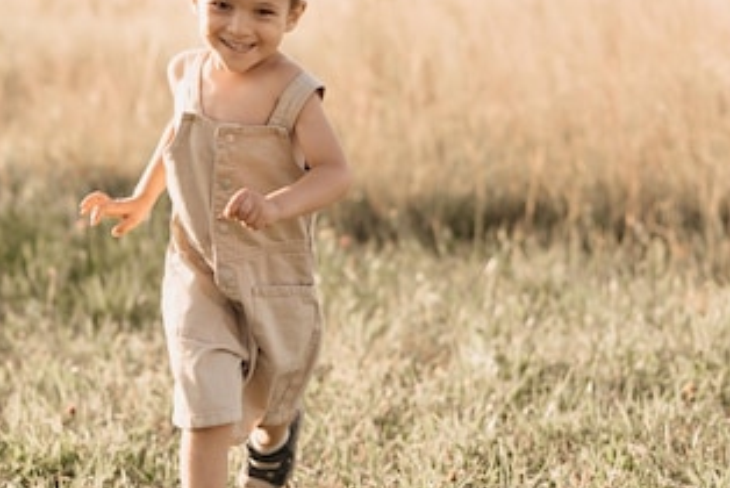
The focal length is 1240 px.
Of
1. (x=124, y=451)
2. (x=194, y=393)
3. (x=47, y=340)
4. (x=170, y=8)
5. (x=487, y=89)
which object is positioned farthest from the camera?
(x=170, y=8)

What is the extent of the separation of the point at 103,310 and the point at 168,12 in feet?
18.5

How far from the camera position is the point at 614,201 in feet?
16.8

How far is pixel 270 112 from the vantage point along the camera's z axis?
2.38 m

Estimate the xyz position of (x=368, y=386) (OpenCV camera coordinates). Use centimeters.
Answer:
(1, 39, 349)

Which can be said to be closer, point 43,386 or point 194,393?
point 194,393

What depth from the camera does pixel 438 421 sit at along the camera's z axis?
326cm

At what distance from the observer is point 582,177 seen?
513 centimetres

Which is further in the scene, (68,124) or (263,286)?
(68,124)

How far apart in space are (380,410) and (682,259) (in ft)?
5.99

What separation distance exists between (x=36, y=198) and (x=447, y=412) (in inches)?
96.6

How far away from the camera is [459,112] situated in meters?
5.59

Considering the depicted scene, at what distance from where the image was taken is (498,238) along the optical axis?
509 centimetres

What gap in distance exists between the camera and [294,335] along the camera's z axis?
2.51 metres

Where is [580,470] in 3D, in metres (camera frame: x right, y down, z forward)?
(0.51, 0.54, 3.07)

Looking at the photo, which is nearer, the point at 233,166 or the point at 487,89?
the point at 233,166

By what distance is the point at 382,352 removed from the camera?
12.4 feet

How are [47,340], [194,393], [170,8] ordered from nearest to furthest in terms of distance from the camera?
[194,393], [47,340], [170,8]

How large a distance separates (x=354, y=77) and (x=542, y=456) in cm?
319

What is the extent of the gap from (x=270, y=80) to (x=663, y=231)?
270 cm

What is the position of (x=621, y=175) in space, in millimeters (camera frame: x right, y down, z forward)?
(1038, -283, 5183)

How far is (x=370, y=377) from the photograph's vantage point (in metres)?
3.55

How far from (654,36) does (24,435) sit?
389 centimetres
